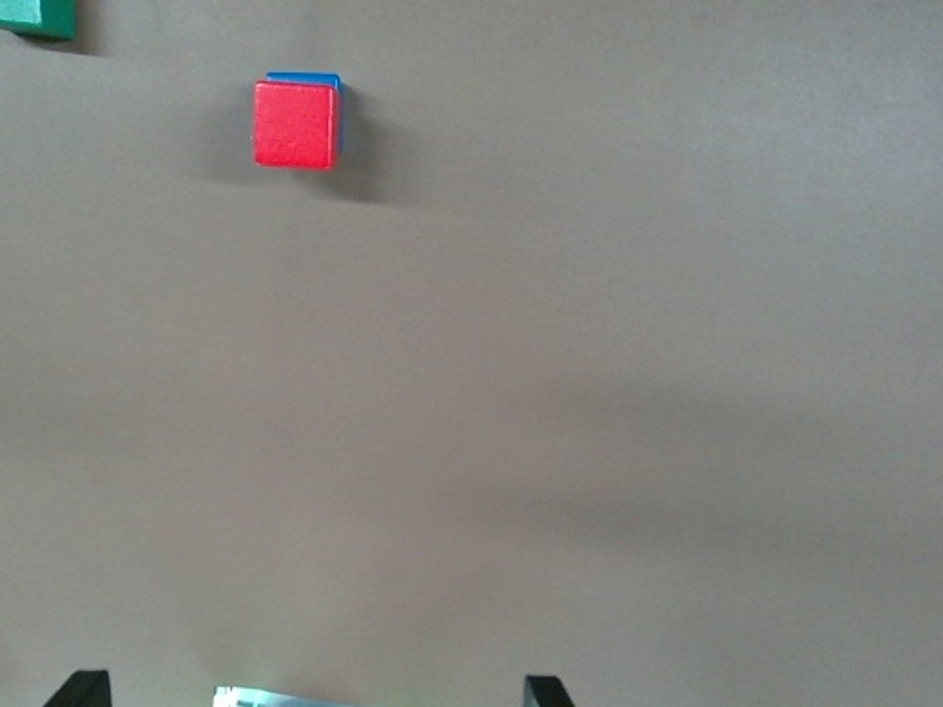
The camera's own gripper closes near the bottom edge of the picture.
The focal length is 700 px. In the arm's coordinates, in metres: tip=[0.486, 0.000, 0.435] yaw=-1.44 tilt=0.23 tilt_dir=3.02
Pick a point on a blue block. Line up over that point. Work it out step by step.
Blue block: pixel (298, 77)
Going straight down, the gripper lands at: (382, 330)
Offset right in the image ≈ -0.055 m
Offset up in the image ≈ 0.184 m
Image right, in the arm's axes = (cos(yaw), sin(yaw)) = (cos(-1.44), sin(-1.44)) = (0.130, -0.991)
Image up, in the arm's axes = (-sin(yaw), cos(yaw)) = (0.991, 0.130)
Move = offset right × image right + offset up × image up = -0.055 × (0.130, -0.991) + 0.184 × (0.991, 0.130) = (0.175, 0.078) m
New position = tip + move = (0.486, 0.000) + (0.175, 0.078) = (0.661, 0.078) m
Length of the move = √(0.175² + 0.078²) = 0.192 m
Lined up before moving (within 0.02 m)? 0.192 ≥ 0.02, so no
